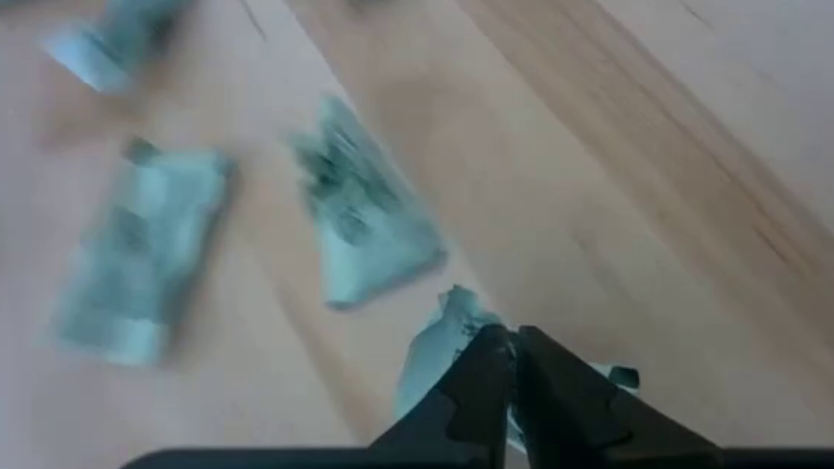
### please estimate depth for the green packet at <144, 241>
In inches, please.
5.2 inches

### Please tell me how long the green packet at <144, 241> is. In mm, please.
59 millimetres

